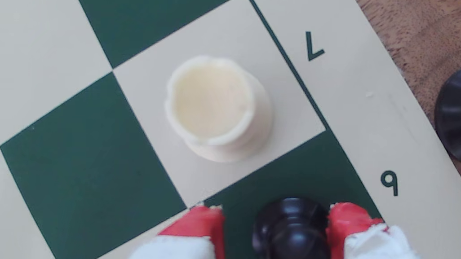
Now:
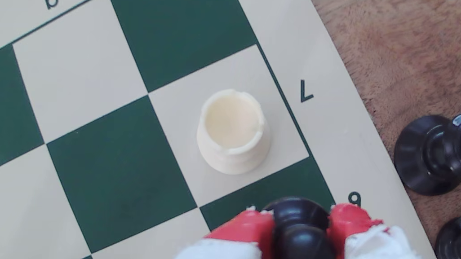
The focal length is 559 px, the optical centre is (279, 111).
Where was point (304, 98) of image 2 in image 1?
[312, 55]
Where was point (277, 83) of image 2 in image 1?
[275, 39]
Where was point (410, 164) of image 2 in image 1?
[454, 127]
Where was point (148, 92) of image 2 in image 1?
[112, 68]
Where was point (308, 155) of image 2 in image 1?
[324, 129]
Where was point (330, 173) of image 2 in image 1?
[353, 149]
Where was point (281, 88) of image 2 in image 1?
[282, 45]
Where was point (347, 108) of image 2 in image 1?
[370, 63]
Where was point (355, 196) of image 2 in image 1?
[390, 176]
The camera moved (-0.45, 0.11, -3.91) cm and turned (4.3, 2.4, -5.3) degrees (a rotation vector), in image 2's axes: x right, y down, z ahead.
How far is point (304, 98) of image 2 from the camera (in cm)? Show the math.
Same point in image 1: (312, 55)
Lens distortion: small
Without the rotation = (312, 55) rotated by (-4.3, -2.4, 5.3) degrees = (292, 99)
Disparity in x = 292 - 304 = -12 px
Pixels from centre = 292 - 279 = 13 px
Depth = (focal length * move right - pixels from centre * move ahead) / disparity = (559 * (-0.45) - 13 * (-3.91)) / (-12) = (-251.55 - (-50.83)) / (-12) = -200.72 / (-12) = 16.7 cm
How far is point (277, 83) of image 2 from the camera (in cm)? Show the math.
Same point in image 1: (275, 39)
Lens distortion: small
Without the rotation = (275, 39) rotated by (-4.3, -2.4, 5.3) degrees = (256, 80)
Disparity in x = 256 - 277 = -21 px
Pixels from centre = 256 - 279 = -23 px
Depth = (focal length * move right - pixels from centre * move ahead) / disparity = (559 * (-0.45) - (-23) * (-3.91)) / (-21) = (-251.55 - 89.93) / (-21) = -341.48 / (-21) = 16.3 cm
